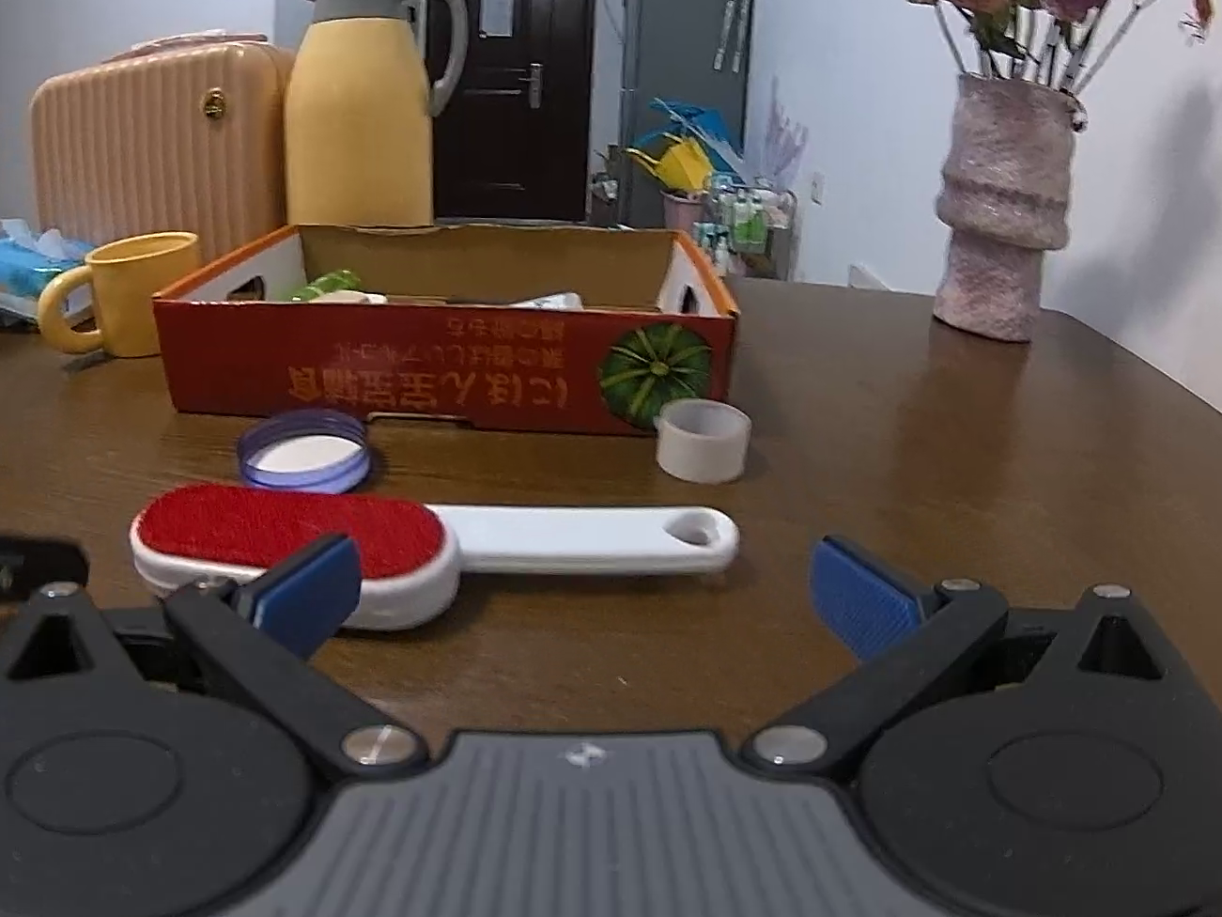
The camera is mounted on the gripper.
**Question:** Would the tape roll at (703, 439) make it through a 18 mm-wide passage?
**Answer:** nope

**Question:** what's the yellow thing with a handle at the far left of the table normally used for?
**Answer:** It's a mug, used for drinking things like coffee or tea.

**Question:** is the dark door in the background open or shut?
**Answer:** shut

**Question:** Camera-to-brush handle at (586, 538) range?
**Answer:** ~253 mm

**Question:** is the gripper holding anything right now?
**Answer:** No, the jaws are open with nothing gripped between them.

